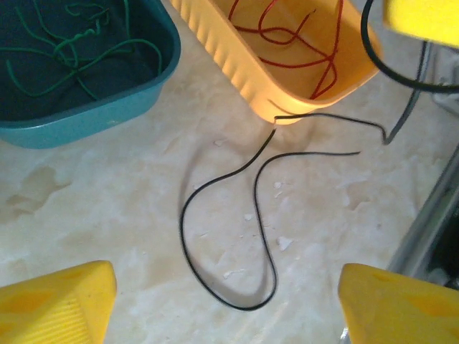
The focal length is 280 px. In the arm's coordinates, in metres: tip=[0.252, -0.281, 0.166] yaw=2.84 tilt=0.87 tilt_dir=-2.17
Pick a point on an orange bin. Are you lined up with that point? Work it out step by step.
Orange bin: at (237, 67)
Where the gripper would land if lowered straight down: (165, 280)
Offset right in the picture ≈ 0.047 m
Offset up in the picture ≈ 0.192 m
Picture right, in the arm's axes = (cos(yaw), sin(yaw)) = (cos(2.84), sin(2.84)) = (-0.955, 0.297)
Picture up, in the arm's axes = (-sin(yaw), cos(yaw)) = (-0.297, -0.955)
Move = offset right · picture right + offset up · picture up = 0.047 · (-0.955, 0.297) + 0.192 · (-0.297, -0.955) = (-0.102, -0.169) m
Target = tip + move = (0.252, -0.281) + (-0.102, -0.169) = (0.150, -0.450) m
Distance to move = √((-0.102)² + (-0.169)²) = 0.197 m
Lined up (within 0.02 m)? 0.197 ≥ 0.02, so no
